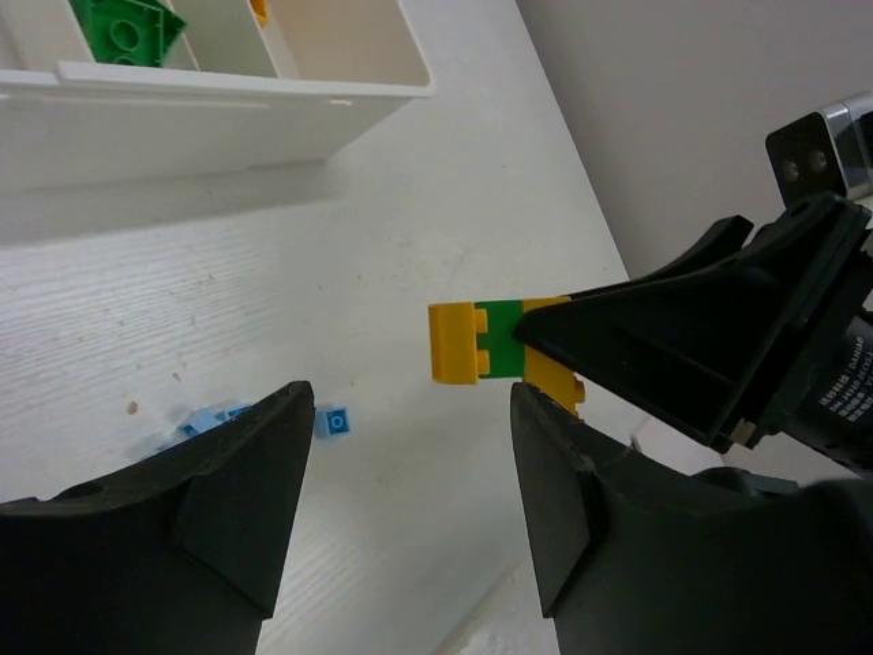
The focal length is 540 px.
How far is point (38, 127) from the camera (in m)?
0.190
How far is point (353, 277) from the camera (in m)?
0.354
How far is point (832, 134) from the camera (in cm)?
21.6
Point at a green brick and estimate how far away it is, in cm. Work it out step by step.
Location: (505, 313)
Opposite edges: (499, 302), (501, 377)
Size in pixels = sqrt((501 - 499)^2 + (377 - 302)^2) = 75 px
True size ≈ 3.0 cm
Distance from the camera = focal length * true size / size in pixels = 540 * 3.0 / 75 = 21.6 cm
